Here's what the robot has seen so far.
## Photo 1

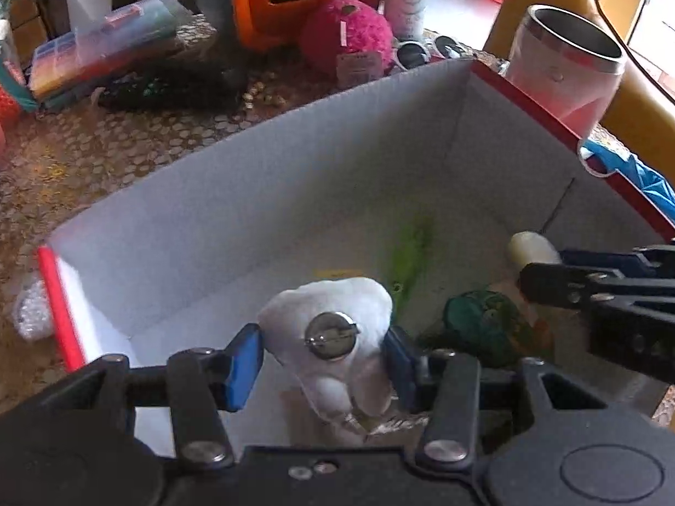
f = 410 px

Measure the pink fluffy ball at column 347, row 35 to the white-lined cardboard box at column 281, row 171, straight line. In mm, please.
207

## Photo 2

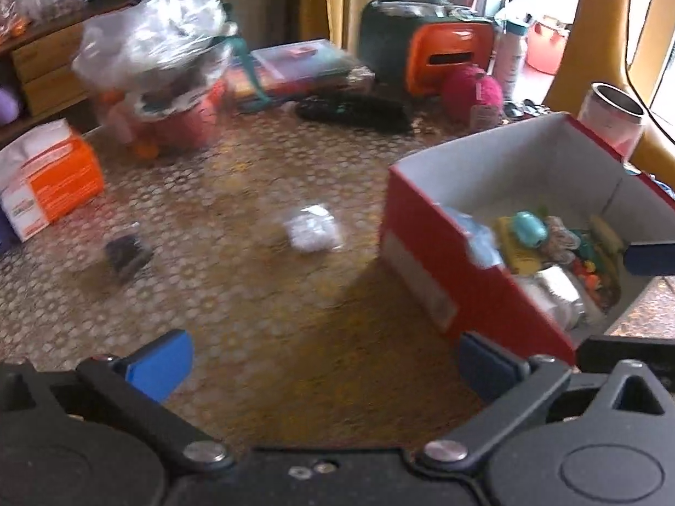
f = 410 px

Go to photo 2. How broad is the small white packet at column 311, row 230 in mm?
51

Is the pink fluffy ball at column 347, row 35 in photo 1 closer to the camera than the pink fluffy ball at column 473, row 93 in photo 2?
yes

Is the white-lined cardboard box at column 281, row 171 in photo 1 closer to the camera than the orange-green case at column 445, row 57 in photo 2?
yes

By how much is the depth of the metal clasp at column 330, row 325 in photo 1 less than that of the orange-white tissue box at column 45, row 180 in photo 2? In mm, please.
243

